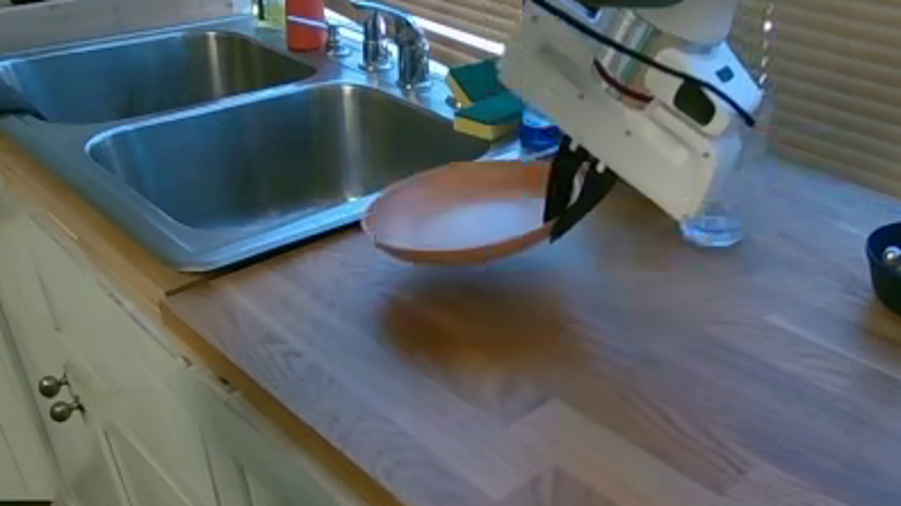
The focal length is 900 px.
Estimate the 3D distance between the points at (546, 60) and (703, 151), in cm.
14.1
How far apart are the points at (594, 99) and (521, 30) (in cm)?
7.6
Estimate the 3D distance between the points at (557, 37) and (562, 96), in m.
0.043
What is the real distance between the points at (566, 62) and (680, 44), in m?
0.105
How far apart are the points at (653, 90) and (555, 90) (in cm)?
9.7
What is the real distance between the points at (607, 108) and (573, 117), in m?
0.031
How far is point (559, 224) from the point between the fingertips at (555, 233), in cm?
2.2
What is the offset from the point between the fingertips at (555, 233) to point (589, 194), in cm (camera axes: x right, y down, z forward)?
2.7, -2.6, -5.0
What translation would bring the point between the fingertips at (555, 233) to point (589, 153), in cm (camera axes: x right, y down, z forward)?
2.6, -5.6, -6.5
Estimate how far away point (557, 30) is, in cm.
64.9
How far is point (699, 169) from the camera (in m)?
0.631
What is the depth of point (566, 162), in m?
0.702
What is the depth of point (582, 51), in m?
0.645
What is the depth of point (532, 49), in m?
0.668
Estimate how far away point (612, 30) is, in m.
0.600
